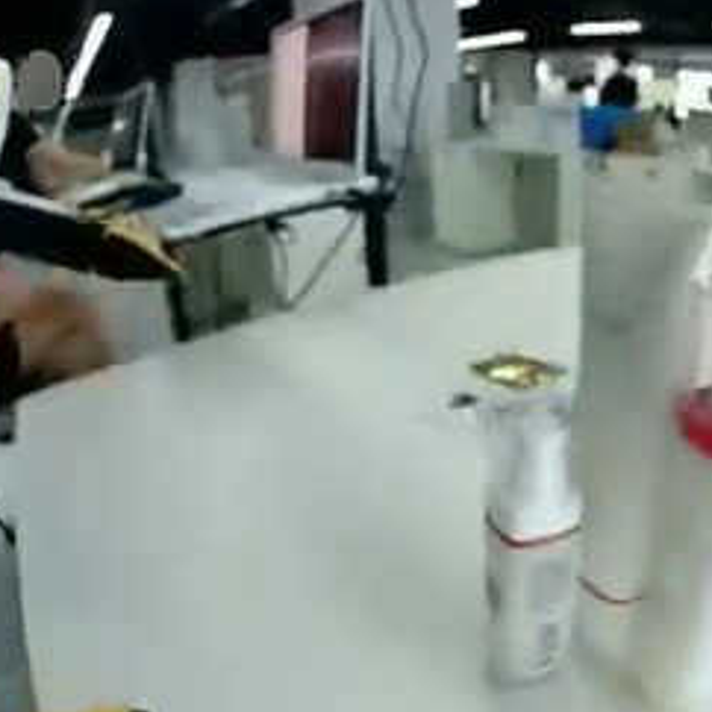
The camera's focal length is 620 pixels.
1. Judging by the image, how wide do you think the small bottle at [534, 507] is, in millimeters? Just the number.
30
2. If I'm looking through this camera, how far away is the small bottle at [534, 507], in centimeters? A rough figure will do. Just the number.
19
